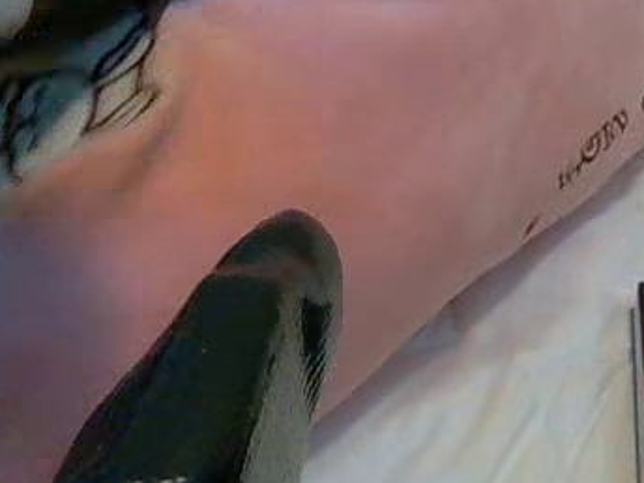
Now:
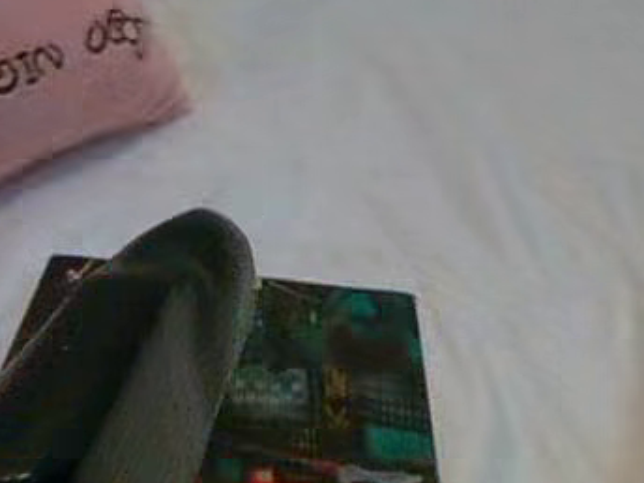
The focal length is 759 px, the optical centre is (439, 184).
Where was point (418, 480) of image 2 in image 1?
out of view
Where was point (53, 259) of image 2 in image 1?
[640, 285]
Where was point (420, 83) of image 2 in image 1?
out of view
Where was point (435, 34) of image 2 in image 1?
out of view
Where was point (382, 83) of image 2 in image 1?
out of view
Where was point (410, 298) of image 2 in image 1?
out of view
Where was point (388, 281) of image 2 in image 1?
out of view
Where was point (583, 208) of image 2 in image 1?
out of view
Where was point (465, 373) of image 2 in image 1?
out of view
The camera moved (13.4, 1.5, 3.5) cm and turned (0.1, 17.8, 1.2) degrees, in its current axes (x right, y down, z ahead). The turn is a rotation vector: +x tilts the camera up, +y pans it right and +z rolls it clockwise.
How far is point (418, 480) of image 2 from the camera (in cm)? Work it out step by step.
Match in image 1: out of view, so can't triangulate
Depth ~ 25.6 cm
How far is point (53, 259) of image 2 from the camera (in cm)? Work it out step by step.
Match in image 1: (640, 285)
Lens distortion: small
Corrected for the turn = (640, 285) rotated by (-0.1, -17.8, -1.2) degrees = (402, 281)
Parallax in x = 402 - 53 = 349 px
Pixels from centre = 402 - 439 = -37 px
Depth = (focal length * move right - pixels from centre * move ahead) / parallax = (759 * 13.4 - (-37) * 3.5) / 349 = (10170.6 - (-129.5)) / 349 = 10300.1 / 349 = 29.5 cm
